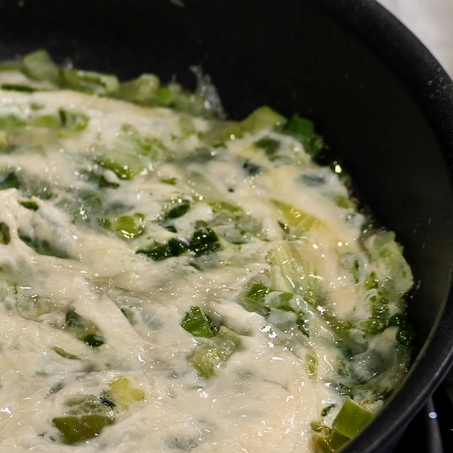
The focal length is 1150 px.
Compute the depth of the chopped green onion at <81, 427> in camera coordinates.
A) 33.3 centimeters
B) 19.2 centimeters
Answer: A
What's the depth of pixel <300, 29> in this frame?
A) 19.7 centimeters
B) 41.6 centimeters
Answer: B
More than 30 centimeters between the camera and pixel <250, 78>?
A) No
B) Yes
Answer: B
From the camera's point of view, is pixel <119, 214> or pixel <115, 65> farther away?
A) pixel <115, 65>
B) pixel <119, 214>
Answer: A
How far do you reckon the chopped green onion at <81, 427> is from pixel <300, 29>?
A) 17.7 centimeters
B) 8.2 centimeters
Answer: A
